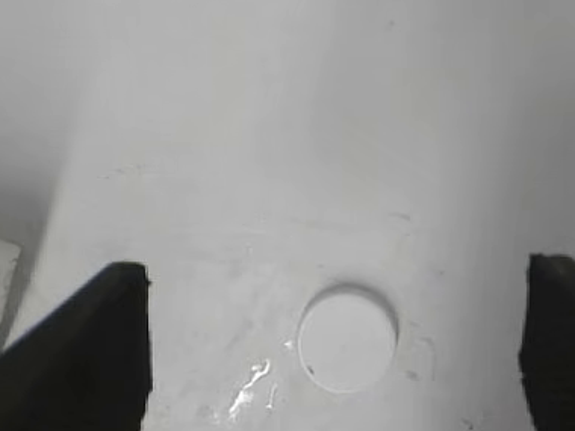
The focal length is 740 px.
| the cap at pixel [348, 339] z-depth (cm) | 29.3 |
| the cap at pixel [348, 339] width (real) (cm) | 3.9 |
